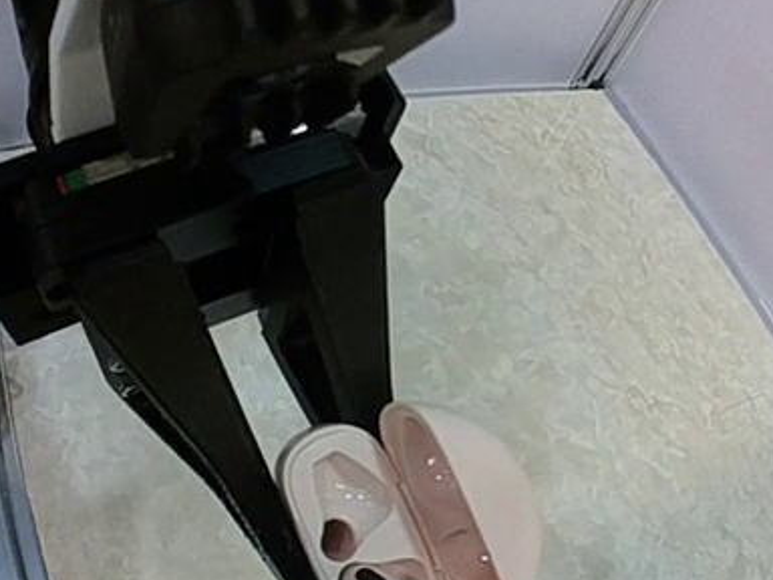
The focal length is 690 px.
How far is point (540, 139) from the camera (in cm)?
72.4
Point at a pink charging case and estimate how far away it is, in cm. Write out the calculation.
Location: (427, 506)
Edges: (317, 570), (529, 488)
Apparent span = sqrt((529 - 317)^2 + (570 - 488)^2) = 227 px
True span ≈ 4.0 cm
Distance from the camera = focal length * true span / apparent span = 690 * 4.0 / 227 = 12.2 cm
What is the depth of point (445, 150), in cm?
67.0
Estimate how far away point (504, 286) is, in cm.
59.5
